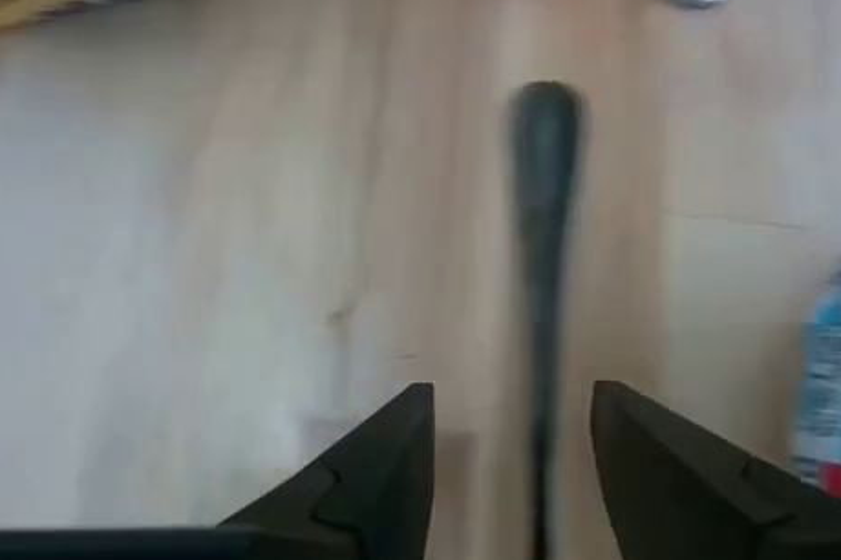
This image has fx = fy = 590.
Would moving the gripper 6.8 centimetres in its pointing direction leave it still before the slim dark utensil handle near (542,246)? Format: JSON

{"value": false}

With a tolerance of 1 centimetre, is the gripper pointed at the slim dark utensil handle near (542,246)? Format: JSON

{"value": false}

